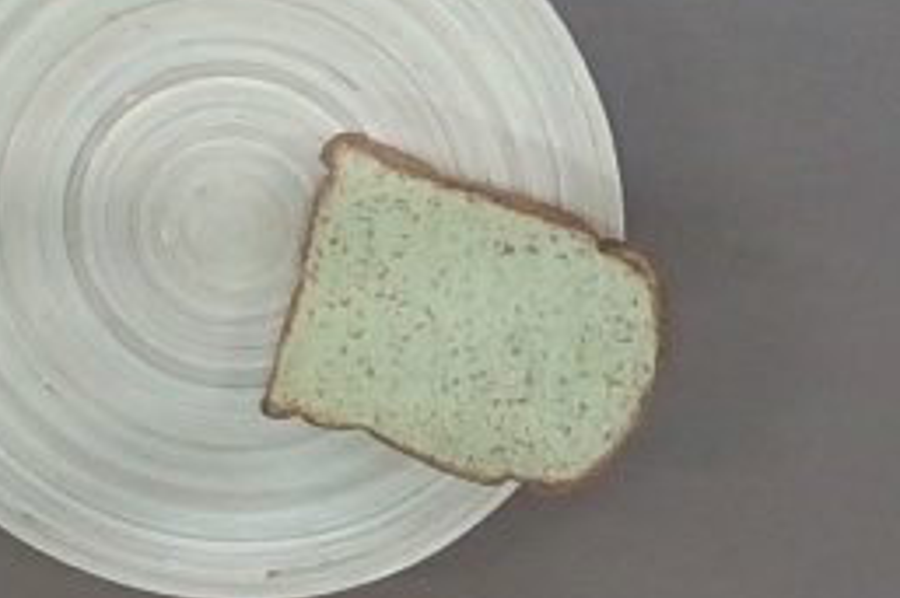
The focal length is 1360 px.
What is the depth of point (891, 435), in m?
0.584
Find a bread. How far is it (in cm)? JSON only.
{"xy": [467, 326], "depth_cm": 51.3}
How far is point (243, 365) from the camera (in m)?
0.554
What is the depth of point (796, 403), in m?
0.579
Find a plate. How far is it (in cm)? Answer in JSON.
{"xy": [103, 89], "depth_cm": 51.5}
